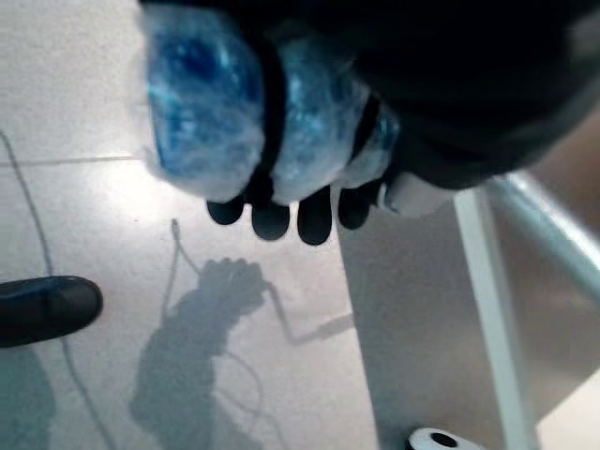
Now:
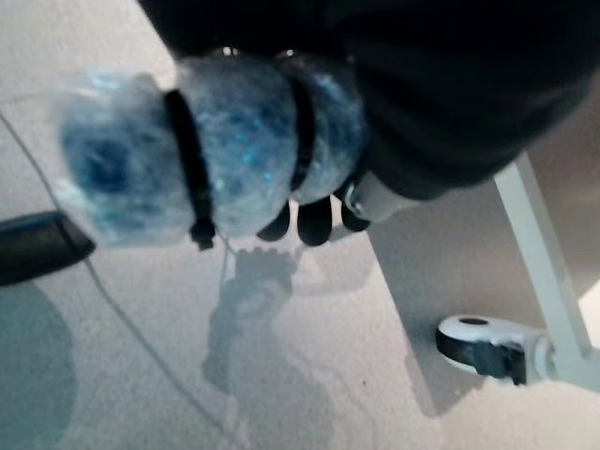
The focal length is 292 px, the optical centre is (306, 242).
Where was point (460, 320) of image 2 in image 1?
[432, 435]
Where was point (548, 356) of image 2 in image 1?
out of view
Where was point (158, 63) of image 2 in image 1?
hidden
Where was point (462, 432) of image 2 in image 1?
out of view
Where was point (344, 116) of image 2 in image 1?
moved
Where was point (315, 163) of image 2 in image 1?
on the gripper
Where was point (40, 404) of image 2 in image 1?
out of view
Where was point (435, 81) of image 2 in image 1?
on the gripper
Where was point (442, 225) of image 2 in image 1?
[426, 329]
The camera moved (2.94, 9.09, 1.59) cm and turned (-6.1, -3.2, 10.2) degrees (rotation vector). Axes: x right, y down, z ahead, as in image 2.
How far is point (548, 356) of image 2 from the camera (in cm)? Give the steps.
In image 1: out of view, so can't triangulate
Estimated depth ≈ 38.7 cm
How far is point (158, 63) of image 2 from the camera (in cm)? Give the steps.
In image 1: hidden, so can't triangulate
Estimated depth ≈ 39.6 cm
